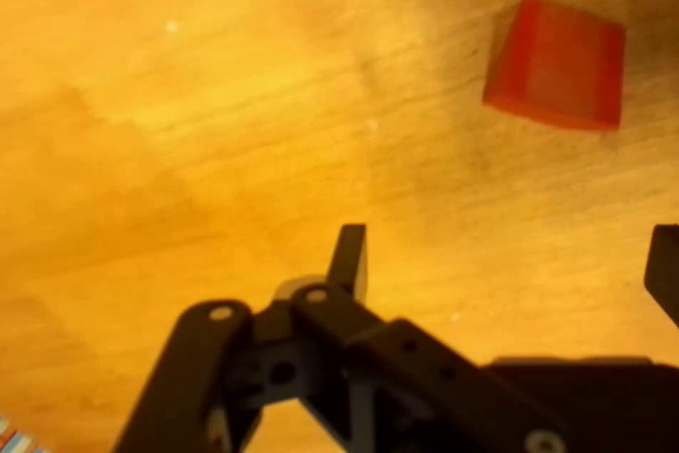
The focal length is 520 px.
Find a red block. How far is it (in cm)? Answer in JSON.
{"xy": [554, 83], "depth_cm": 17.5}
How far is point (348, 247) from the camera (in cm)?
13.8
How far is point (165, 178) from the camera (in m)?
0.256
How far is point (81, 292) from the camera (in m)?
0.315
